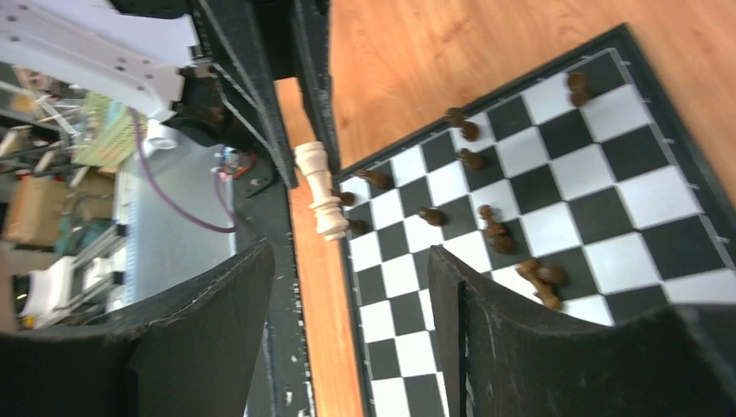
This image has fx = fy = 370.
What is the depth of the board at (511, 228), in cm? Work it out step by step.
Real span: about 31.1 cm
Opposite edges: (348, 292), (701, 155)
Span in the image = sqrt((701 - 348)^2 + (292 - 155)^2) = 379 px
Distance = focal length * real span / span in the image = 370 * 31.1 / 379 = 30.4 cm
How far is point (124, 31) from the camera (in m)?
0.458
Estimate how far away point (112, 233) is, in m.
0.823
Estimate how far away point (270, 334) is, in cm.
48.6
